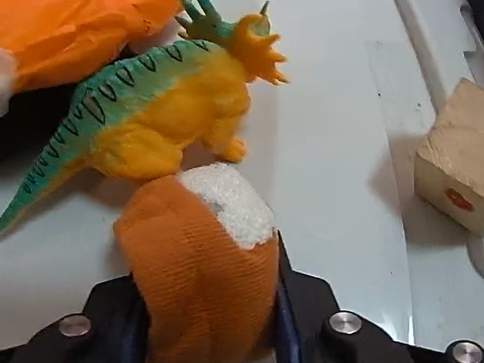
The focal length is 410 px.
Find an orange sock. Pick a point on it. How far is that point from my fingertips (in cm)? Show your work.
Where the fingertips would meet: pixel (216, 264), depth ≈ 12.9 cm
Orange sock: pixel (206, 288), depth ≈ 8.7 cm
Ahead = object depth - fingertip depth = 8.7 - 12.9 = -4.2 cm
Right of the fingertips ≈ -0.2 cm
Down from the fingertips ≈ -0.6 cm
Straight-line distance = √(ahead² + right² + down²) = √((-4.2)² + (-0.2)² + (-0.6)²) = 4.2 cm
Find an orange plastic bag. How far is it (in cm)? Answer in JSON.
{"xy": [36, 12], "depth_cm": 9.6}
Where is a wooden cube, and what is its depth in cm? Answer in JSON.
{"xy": [475, 153], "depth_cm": 10.9}
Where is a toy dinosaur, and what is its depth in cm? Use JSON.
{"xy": [132, 120], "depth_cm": 10.7}
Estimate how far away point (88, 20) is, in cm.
10.2
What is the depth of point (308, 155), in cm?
14.8
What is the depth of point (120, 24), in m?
0.108
